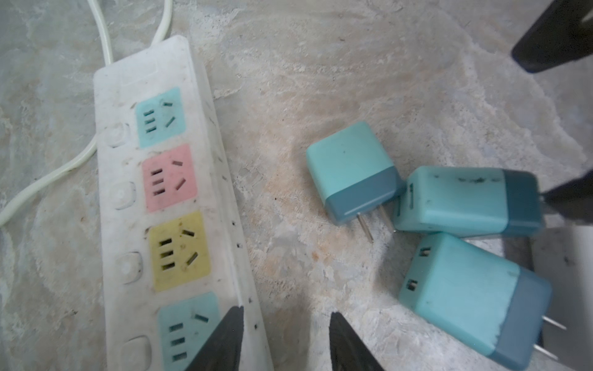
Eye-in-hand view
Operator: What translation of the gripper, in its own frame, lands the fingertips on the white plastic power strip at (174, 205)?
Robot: Looks like 2.5 inches to the left, 1.2 inches up and 1.5 inches forward.
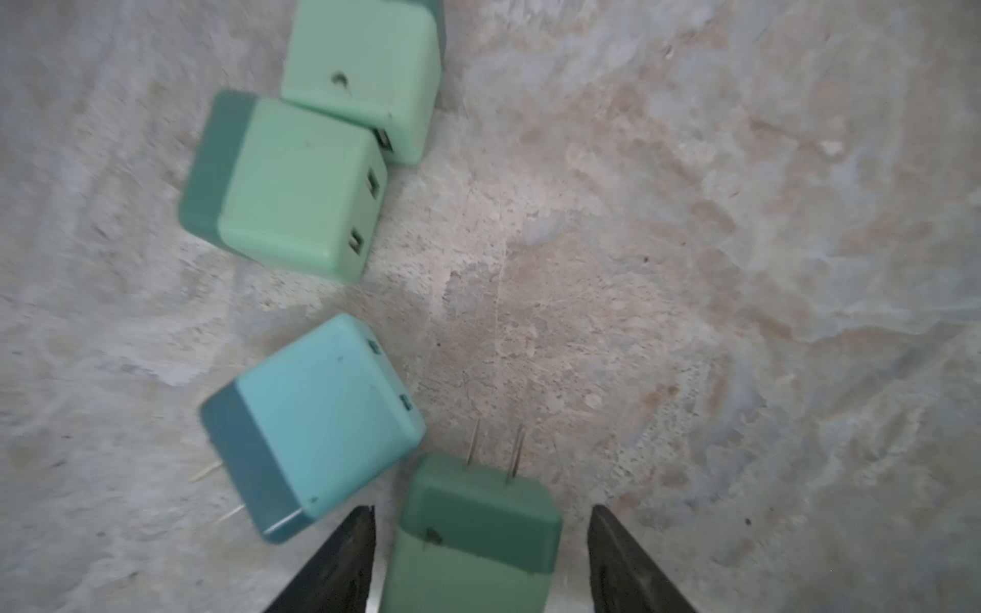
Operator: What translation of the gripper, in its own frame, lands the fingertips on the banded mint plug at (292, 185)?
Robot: Looks like 2.0 inches to the left, 3.1 inches up and 1.5 inches forward.
